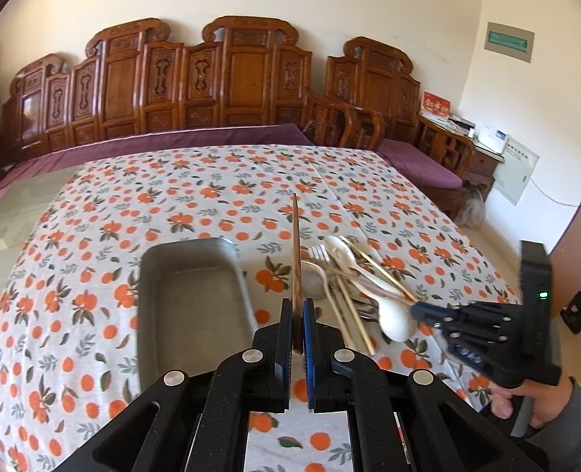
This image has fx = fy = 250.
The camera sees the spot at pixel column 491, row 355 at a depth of 13.7 cm.
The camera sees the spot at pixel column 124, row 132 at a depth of 107.6 cm.
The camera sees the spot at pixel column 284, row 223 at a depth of 44.9 cm.
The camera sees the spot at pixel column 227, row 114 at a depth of 121.4 cm.
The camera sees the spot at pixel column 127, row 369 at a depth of 21.0 cm.
